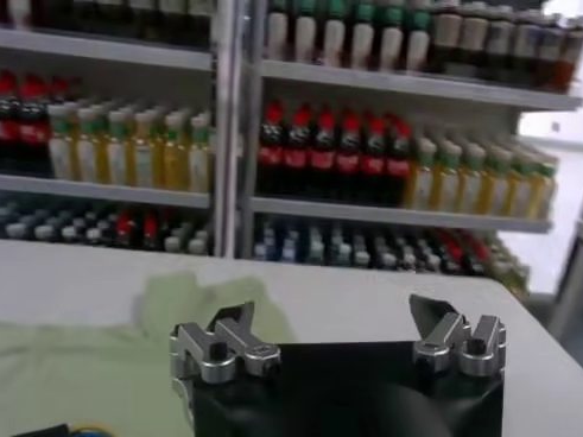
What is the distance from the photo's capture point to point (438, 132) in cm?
125.9

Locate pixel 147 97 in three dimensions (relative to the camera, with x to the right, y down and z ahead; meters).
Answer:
(-0.481, -0.406, 1.374)

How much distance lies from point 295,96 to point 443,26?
0.524 meters

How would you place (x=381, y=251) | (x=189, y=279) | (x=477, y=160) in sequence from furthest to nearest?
1. (x=381, y=251)
2. (x=477, y=160)
3. (x=189, y=279)

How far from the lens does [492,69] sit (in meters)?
1.028

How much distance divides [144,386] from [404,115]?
49.42 inches

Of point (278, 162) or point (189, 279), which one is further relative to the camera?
point (278, 162)

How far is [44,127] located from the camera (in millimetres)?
1086

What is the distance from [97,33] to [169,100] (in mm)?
350

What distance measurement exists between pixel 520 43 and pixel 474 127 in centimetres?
41.2

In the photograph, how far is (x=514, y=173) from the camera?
1.074 m

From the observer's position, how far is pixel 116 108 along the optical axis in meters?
1.175

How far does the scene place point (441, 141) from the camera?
43.94 inches

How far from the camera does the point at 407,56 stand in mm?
1023

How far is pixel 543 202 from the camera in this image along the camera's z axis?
1089mm

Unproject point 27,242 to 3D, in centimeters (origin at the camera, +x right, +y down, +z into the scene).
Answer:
(-36.7, 3.4, 58.1)

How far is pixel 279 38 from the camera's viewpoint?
3.341 ft

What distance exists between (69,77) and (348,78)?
3.066ft

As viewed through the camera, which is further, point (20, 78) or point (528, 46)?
point (20, 78)

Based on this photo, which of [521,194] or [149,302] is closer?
[149,302]

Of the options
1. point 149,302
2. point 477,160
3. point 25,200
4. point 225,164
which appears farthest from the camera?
point 25,200

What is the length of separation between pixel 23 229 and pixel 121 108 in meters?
0.446

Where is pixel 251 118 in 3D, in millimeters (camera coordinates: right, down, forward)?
(-102, -259, 1032)
